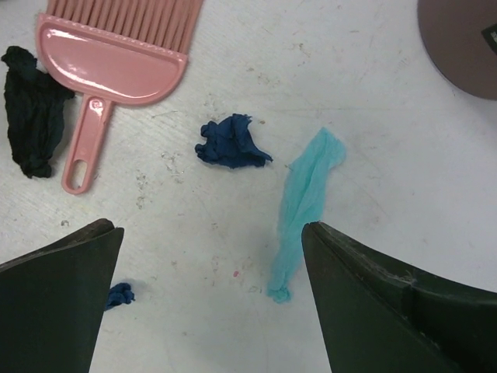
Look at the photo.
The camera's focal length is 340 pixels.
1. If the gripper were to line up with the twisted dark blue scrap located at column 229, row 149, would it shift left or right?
Right
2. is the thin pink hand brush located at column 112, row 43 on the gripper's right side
No
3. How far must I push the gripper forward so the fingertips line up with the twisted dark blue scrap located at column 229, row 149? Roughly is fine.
~11 centimetres
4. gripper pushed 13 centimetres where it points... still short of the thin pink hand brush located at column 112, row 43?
Yes
